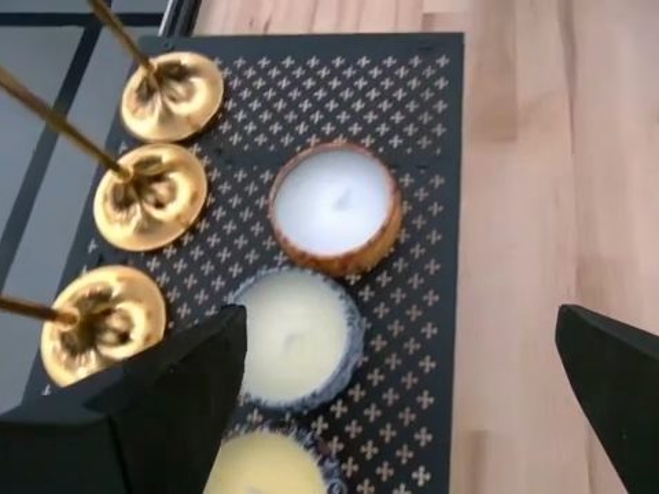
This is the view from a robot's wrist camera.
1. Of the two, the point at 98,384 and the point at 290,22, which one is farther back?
the point at 290,22
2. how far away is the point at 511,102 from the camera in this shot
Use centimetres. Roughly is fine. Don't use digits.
forty centimetres
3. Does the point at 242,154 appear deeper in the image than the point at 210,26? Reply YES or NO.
NO
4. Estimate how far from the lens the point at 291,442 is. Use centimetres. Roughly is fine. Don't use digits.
seventeen centimetres
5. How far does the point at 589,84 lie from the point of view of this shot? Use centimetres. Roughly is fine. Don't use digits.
thirty-nine centimetres
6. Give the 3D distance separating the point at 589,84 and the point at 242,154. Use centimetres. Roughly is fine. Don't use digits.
thirty-three centimetres
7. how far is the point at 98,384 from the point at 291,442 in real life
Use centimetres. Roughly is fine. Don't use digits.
twelve centimetres
